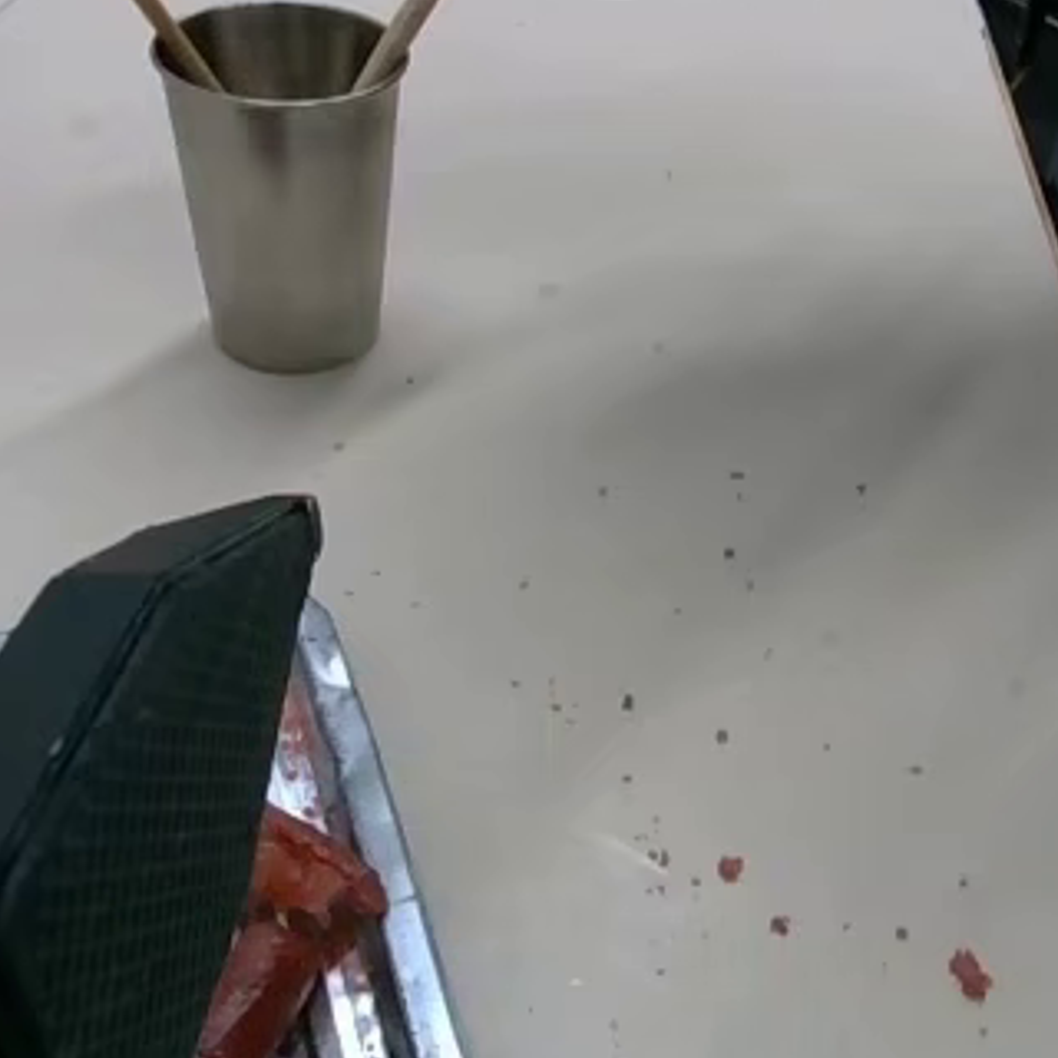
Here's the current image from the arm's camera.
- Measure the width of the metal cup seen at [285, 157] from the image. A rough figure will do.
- It's about 5 centimeters across.
